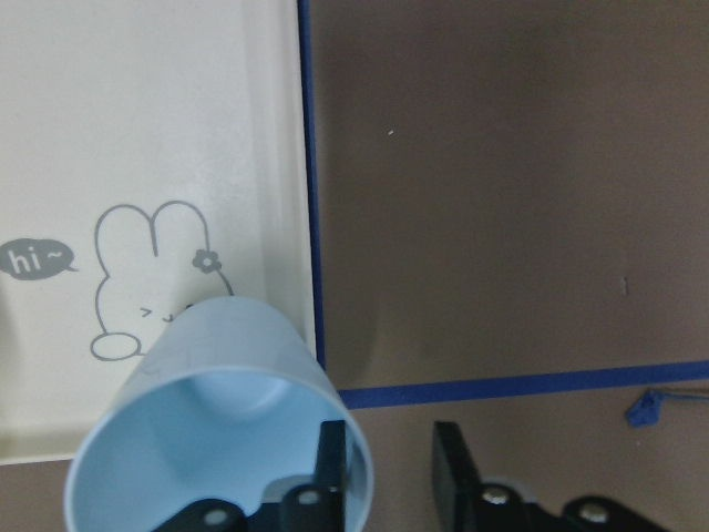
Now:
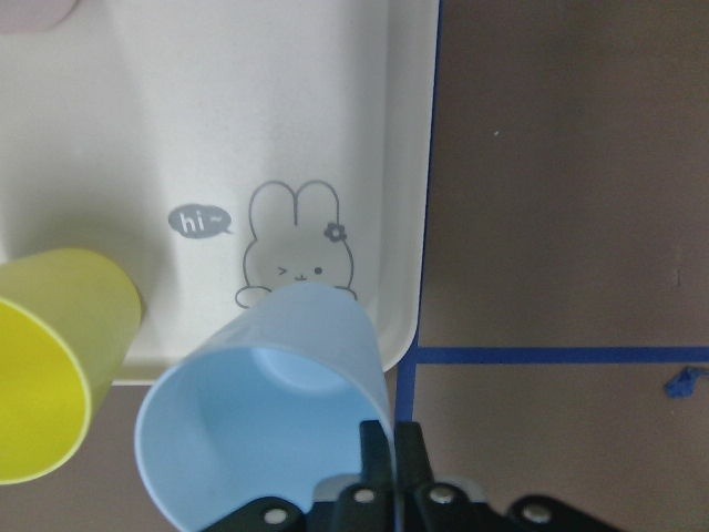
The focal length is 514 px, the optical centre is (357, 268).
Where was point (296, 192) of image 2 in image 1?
[151, 216]
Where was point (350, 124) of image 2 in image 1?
[207, 129]
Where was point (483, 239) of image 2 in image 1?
[389, 258]
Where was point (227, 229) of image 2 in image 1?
[70, 267]
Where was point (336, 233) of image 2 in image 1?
[207, 262]
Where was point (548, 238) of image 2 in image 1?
[467, 251]
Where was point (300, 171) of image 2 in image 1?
[153, 189]
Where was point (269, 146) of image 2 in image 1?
[110, 162]
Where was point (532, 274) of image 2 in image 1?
[453, 294]
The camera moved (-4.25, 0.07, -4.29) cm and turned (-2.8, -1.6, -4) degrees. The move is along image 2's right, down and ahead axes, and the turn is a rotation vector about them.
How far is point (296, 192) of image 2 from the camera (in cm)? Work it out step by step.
Same point in image 1: (151, 216)
Lens distortion: small
With the camera's turn undone = (151, 216) rotated by (2.8, 1.6, 4) degrees = (171, 177)
Parallax in x = 171 − 296 = -125 px
Pixels from centre = 171 − 357 = -186 px
Depth = (focal length × move right − pixels from centre × move ahead) / parallax = (514 × (-4.25) − (-186) × (-4.29)) / (-125) = (-2184.5 − 797.94) / (-125) = -2982.44 / (-125) = 23.9 cm
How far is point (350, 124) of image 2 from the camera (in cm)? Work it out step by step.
Same point in image 1: (207, 129)
Lens distortion: small
With the camera's turn undone = (207, 129) rotated by (2.8, 1.6, 4) degrees = (231, 93)
Parallax in x = 231 − 350 = -119 px
Pixels from centre = 231 − 357 = -126 px
Depth = (focal length × move right − pixels from centre × move ahead) / parallax = (514 × (-4.25) − (-126) × (-4.29)) / (-119) = (-2184.5 − 540.54) / (-119) = -2725.04 / (-119) = 22.9 cm
